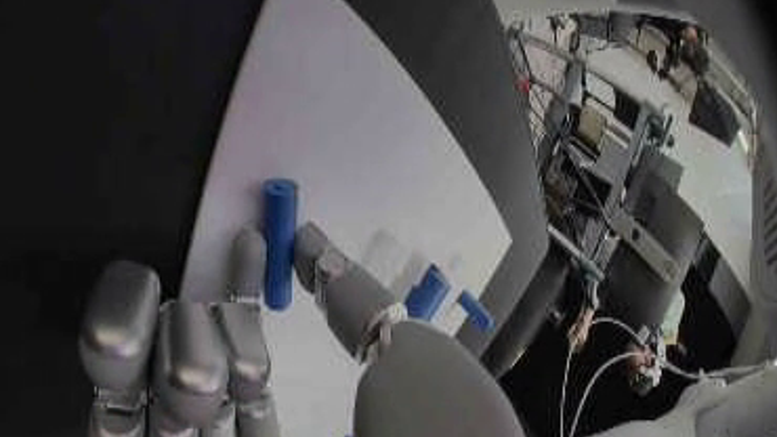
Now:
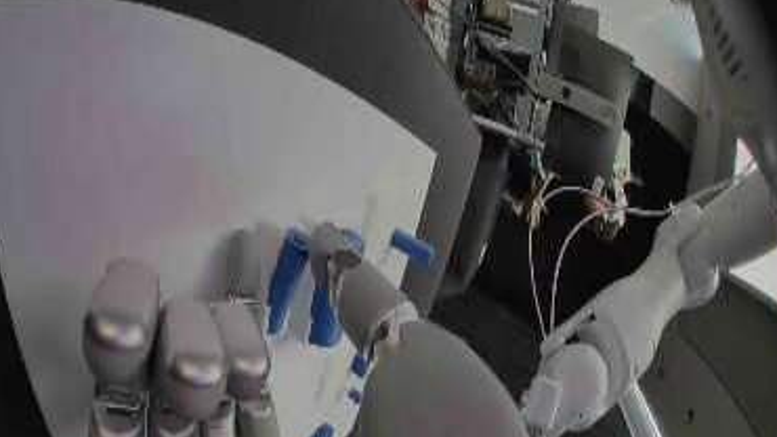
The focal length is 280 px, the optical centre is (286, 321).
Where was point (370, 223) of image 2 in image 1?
[449, 276]
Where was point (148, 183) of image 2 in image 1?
[335, 159]
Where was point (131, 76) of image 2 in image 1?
[353, 78]
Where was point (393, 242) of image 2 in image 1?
[459, 299]
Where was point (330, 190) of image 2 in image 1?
[434, 233]
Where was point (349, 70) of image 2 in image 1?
[473, 146]
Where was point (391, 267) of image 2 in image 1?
[451, 320]
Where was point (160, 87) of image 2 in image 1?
[367, 97]
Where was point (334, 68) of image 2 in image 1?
[465, 141]
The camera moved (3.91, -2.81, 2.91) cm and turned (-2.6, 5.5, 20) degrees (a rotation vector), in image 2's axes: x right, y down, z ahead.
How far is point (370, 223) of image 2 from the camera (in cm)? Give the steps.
Same point in image 1: (449, 276)
Lens distortion: too large to triangulate
Depth ≈ 22.0 cm
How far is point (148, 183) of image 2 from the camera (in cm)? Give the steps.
Same point in image 1: (335, 159)
Lens distortion: too large to triangulate
Depth ≈ 9.1 cm
